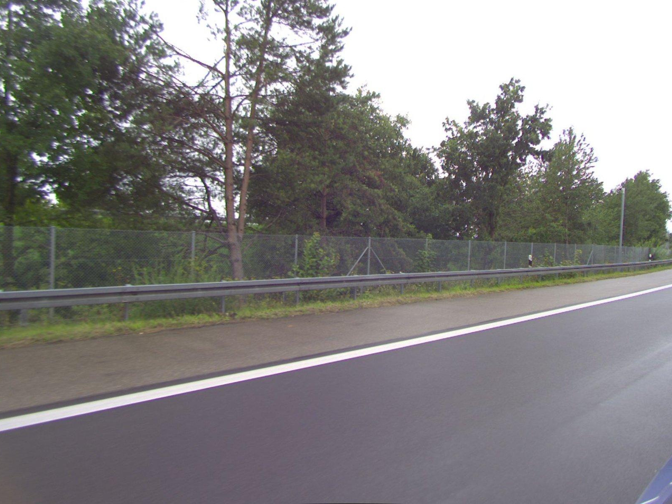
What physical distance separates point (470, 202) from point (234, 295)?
1659 cm

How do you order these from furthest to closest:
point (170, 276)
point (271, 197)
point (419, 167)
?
point (419, 167)
point (271, 197)
point (170, 276)

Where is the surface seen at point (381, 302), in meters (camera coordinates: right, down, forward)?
(1.30, 1.35, 11.59)

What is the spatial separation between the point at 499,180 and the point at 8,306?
22967 millimetres

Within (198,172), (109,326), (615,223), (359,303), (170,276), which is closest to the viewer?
(109,326)

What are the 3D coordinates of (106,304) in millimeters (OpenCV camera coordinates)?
(-4994, 1107, 9336)

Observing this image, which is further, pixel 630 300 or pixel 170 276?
pixel 630 300

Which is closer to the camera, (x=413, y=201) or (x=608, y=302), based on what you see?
(x=608, y=302)

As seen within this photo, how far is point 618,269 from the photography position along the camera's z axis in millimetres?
27380

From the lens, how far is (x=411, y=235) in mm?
26381

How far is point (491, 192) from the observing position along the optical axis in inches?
909

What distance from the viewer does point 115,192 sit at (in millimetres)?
13220

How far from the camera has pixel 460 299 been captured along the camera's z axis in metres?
12.7

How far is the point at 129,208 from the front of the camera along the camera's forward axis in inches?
489

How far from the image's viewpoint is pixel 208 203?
15.3 meters

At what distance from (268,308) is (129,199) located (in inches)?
240

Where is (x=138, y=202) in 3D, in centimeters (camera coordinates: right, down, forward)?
(-585, -142, 1262)

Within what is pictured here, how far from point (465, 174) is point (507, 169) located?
2.45 meters

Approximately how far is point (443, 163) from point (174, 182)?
1619 centimetres

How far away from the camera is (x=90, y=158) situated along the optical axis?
11210 millimetres

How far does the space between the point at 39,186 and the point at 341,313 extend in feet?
31.1

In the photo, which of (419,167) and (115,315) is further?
(419,167)

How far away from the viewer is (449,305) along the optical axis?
1137 centimetres
